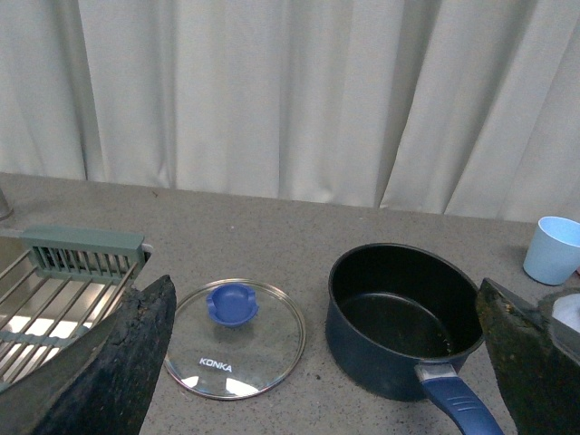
The pot near (403, 330) sits 0.446 m from the camera.
Seen from the hand camera, aiming at the pot near (403, 330) calls for a shift down.
For alignment with the pot near (403, 330), the direction of travel is right.
